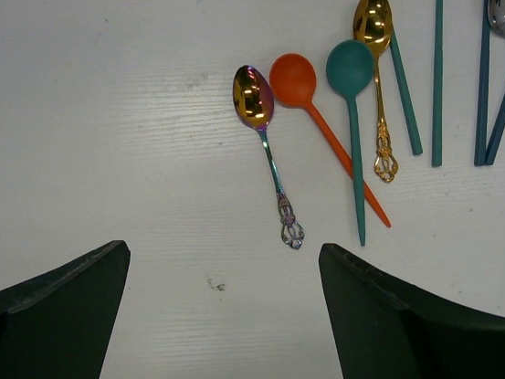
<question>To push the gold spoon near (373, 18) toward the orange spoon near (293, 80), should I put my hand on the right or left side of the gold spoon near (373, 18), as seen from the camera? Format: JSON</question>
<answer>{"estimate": "right"}</answer>
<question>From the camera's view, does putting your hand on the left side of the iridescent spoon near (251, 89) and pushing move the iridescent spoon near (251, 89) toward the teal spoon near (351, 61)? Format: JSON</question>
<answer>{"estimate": "yes"}</answer>
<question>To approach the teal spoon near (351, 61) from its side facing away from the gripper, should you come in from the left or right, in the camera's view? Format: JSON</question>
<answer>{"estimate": "right"}</answer>
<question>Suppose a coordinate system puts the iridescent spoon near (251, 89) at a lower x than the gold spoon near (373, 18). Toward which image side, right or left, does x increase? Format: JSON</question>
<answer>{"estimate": "right"}</answer>
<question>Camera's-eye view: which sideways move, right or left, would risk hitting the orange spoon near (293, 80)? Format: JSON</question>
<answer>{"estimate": "right"}</answer>
